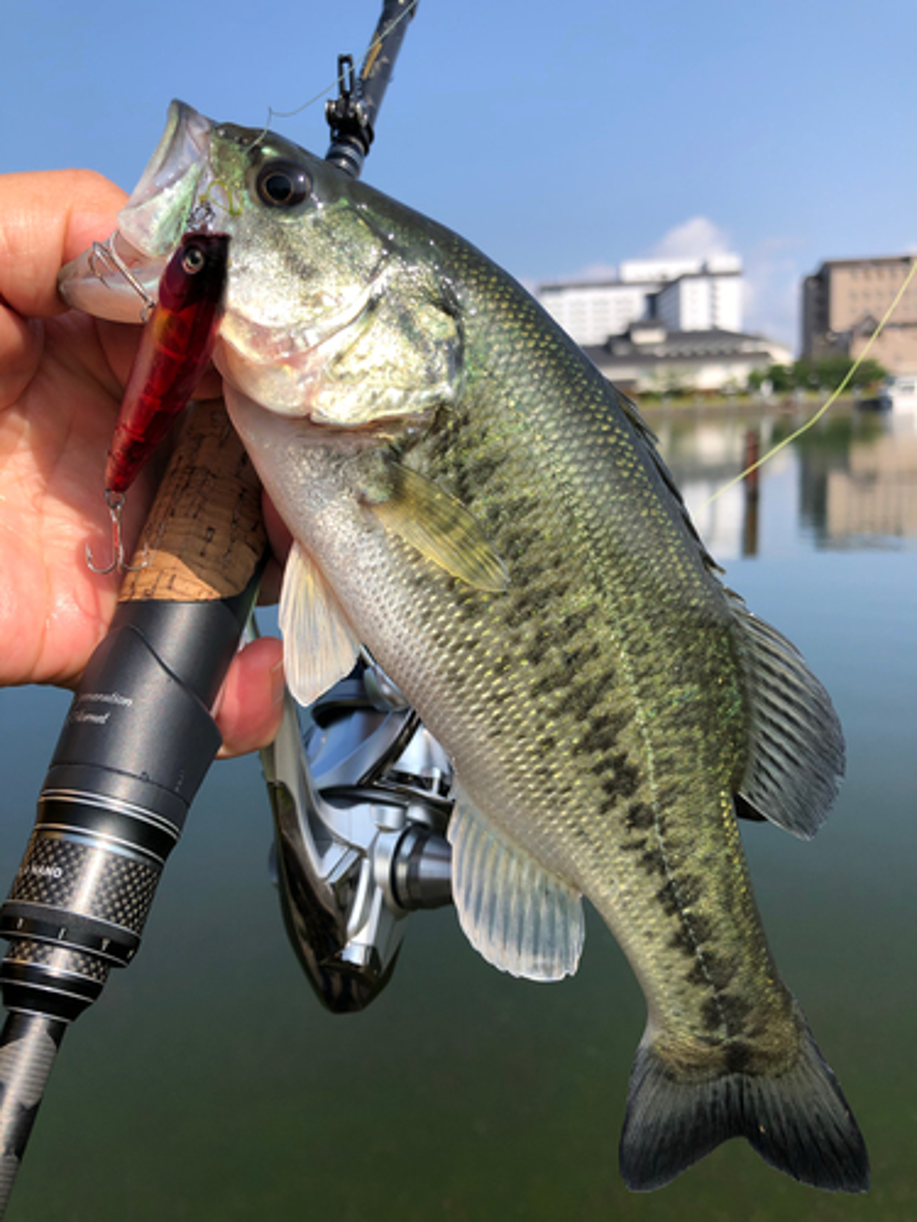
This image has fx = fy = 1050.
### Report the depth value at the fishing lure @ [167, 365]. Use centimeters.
19.8 cm

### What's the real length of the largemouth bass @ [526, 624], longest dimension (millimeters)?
266 mm

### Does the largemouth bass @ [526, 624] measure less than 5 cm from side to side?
No

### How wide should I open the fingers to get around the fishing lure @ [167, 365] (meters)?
0.012 m

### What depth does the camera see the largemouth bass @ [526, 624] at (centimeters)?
21.5 cm

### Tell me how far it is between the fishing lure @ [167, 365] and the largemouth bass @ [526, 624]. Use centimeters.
8.6 cm

